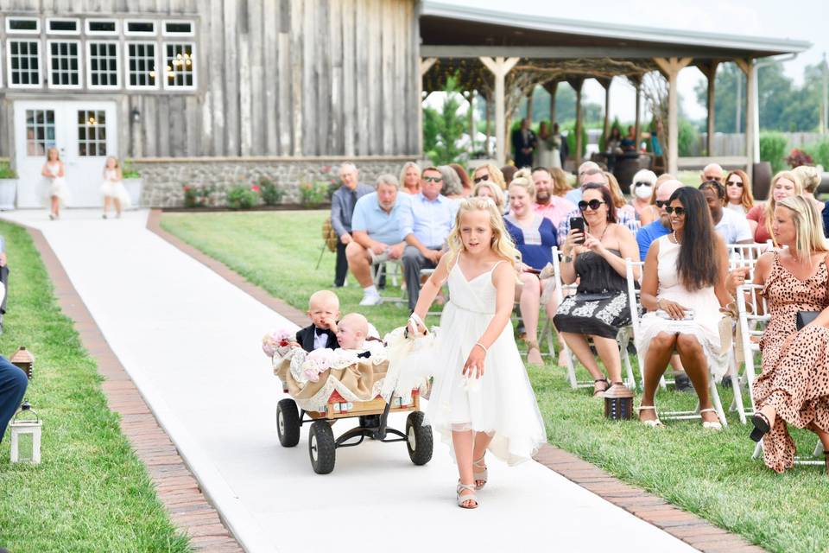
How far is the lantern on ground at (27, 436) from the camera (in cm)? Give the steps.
Edges: (26, 400), (24, 464)
Physical span ≈ 31.6 cm
Span in the image = √((26 - 24)² + (464 - 400)²) = 64 px
Focal length ≈ 1230 px
Distance from the camera = focal length · physical span / span in the image = 1230 · 31.6 / 64 = 607.3 cm
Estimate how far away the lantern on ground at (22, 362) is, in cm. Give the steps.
Edges: (11, 356), (32, 376)
Physical span ≈ 14.6 cm
Span in the image = √((32 - 11)² + (376 - 356)²) = 29 px
Distance from the camera = focal length · physical span / span in the image = 1230 · 14.6 / 29 = 619.2 cm
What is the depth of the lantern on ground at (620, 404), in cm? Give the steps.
Edges: (618, 383), (618, 420)
Physical span ≈ 21.8 cm
Span in the image = 420 - 383 = 37 px
Distance from the camera = focal length · physical span / span in the image = 1230 · 21.8 / 37 = 724.7 cm
